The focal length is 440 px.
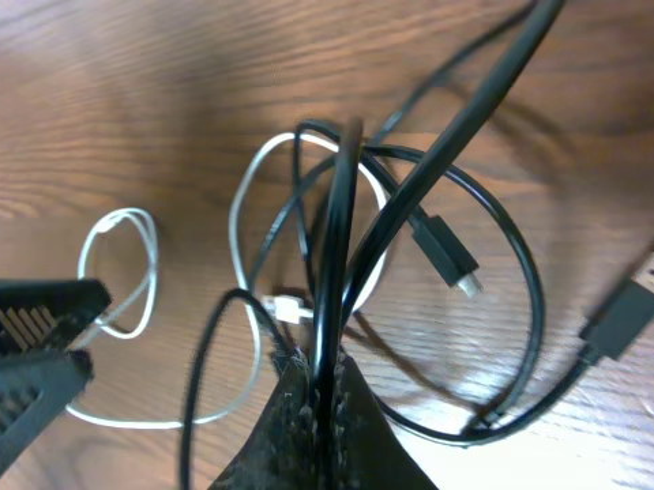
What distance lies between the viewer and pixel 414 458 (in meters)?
0.208

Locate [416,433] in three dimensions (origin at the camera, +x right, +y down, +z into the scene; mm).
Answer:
(41, 87, 206)

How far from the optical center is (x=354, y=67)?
23.2cm

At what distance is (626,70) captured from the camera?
16.8cm

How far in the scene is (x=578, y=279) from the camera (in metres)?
0.174

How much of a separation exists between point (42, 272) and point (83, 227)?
0.281ft

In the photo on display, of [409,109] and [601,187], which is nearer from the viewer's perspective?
[601,187]

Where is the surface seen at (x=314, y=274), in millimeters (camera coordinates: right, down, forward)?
(-7, 16, 241)

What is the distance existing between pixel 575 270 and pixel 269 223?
158 mm

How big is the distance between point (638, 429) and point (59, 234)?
0.437 m

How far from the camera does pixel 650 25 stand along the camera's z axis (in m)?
0.164

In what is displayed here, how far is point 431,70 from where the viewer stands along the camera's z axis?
209mm

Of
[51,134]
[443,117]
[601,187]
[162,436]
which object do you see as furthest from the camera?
[51,134]

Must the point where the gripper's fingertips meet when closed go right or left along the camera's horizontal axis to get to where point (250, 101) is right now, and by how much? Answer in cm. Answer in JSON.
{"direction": "left", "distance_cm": 4.4}

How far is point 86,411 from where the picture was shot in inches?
14.34

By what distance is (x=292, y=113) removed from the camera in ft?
0.833

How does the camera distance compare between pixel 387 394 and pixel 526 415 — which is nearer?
pixel 526 415

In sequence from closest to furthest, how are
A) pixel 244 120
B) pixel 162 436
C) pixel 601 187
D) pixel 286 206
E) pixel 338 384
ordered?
pixel 338 384 < pixel 601 187 < pixel 286 206 < pixel 244 120 < pixel 162 436

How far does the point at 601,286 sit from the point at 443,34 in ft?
0.425

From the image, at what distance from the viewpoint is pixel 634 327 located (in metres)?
0.159

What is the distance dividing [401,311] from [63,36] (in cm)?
41.7

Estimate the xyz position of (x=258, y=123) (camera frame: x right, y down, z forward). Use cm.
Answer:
(-4.2, -7.4, 26.8)

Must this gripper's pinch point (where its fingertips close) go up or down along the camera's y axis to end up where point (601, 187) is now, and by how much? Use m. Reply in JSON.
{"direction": "up", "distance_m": 0.056}

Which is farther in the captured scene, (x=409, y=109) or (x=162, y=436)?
(x=162, y=436)

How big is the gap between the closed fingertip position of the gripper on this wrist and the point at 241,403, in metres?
0.191

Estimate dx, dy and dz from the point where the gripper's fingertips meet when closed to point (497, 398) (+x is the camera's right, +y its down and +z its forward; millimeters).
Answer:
(76, 30, 94)

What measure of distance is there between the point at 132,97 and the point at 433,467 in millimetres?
328
